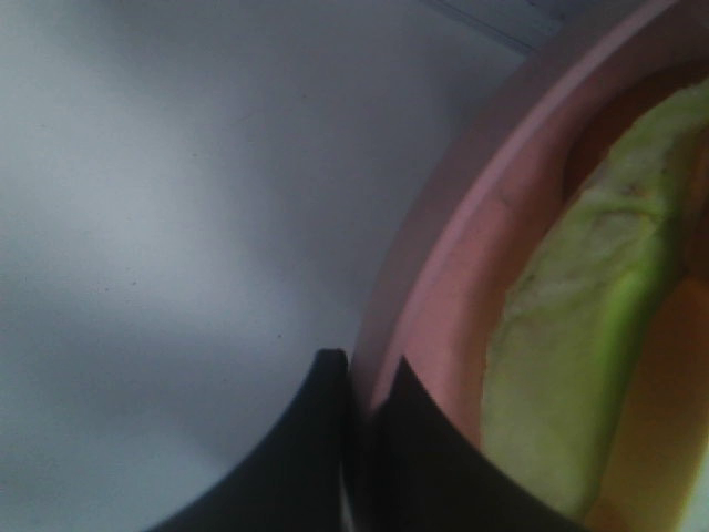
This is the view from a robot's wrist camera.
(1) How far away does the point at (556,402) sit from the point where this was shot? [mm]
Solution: Roughly 125 mm from the viewpoint.
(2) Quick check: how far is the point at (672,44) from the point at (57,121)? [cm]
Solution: Estimated: 16.9 cm.
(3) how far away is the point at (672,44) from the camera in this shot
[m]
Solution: Looks like 0.114 m.
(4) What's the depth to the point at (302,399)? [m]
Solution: Approximately 0.092 m.
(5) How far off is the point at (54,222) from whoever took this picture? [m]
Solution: Close to 0.181 m.
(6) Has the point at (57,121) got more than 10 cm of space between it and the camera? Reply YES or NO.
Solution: YES
